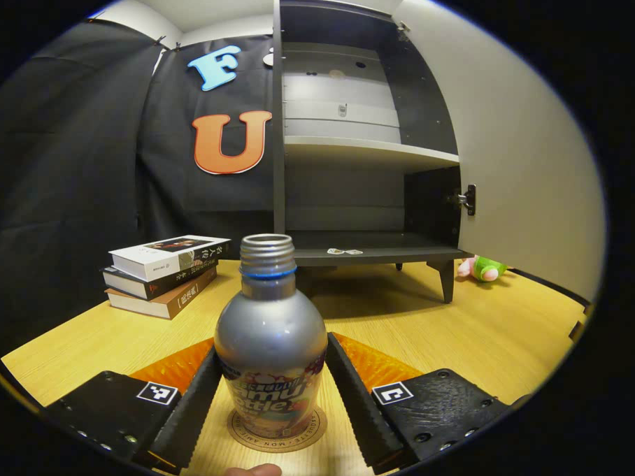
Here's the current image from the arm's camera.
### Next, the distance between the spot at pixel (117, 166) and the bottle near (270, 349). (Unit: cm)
About 87.8 cm

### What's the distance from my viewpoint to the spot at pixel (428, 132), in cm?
About 43.8 cm

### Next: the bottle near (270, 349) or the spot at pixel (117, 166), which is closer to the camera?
The bottle near (270, 349)

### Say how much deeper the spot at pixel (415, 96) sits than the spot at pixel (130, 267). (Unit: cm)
About 13.4 cm

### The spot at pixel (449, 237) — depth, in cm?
About 40.8 cm

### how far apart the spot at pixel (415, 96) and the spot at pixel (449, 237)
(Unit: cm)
About 41.6 cm

